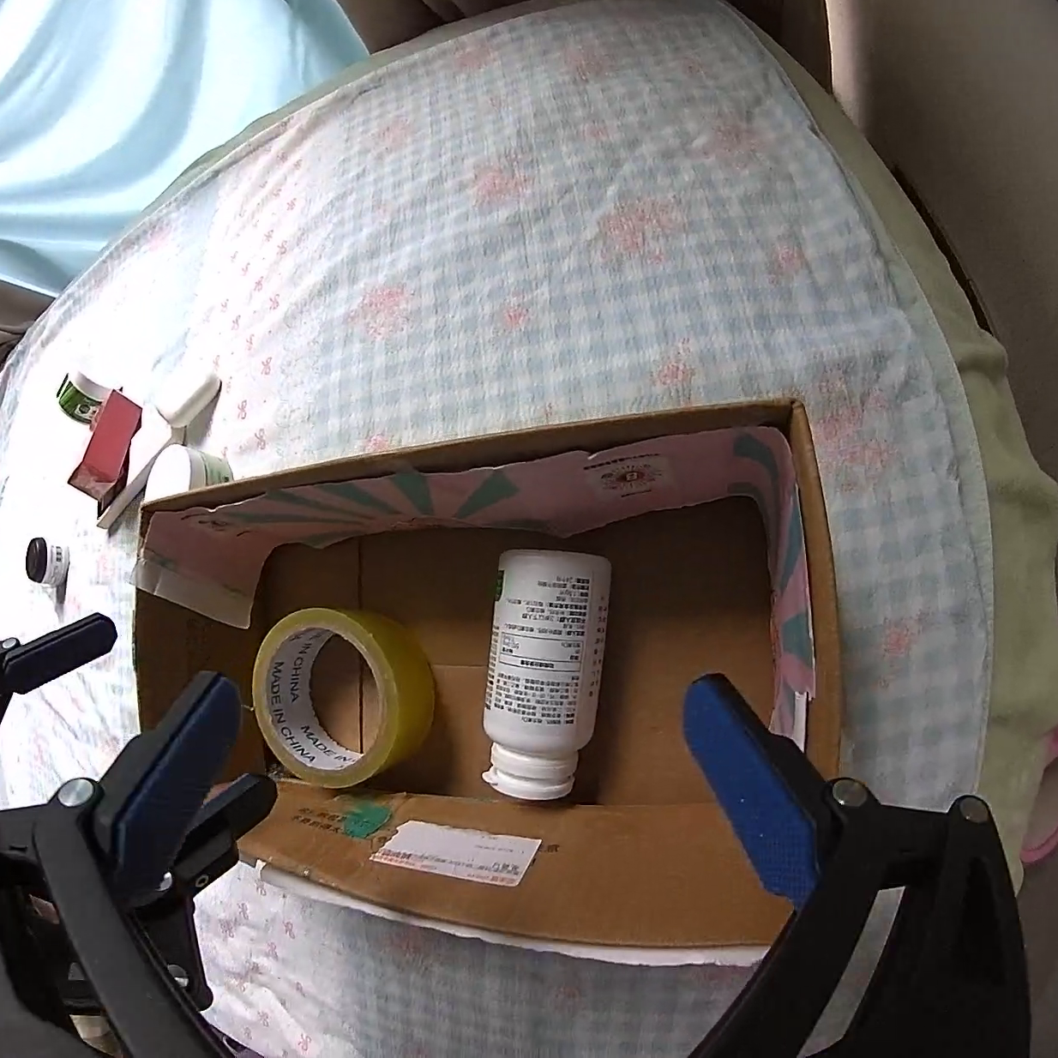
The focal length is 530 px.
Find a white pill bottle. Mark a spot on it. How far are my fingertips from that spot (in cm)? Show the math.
Where the fingertips would meet: at (461, 675), depth ≈ 12.9 cm
White pill bottle: at (550, 595), depth ≈ 20.7 cm
Ahead = object depth − fingertip depth = 20.7 − 12.9 = 7.8 cm
Right of the fingertips ≈ 3.6 cm
Down from the fingertips ≈ -1.1 cm
Distance = √(ahead² + right² + down²) = √(7.8² + 3.6² + (-1.1)²) = 8.7 cm
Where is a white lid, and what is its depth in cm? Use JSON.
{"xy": [540, 777], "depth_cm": 20.4}
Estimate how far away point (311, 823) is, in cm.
22.2
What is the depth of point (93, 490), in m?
0.412
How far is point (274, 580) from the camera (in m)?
0.327
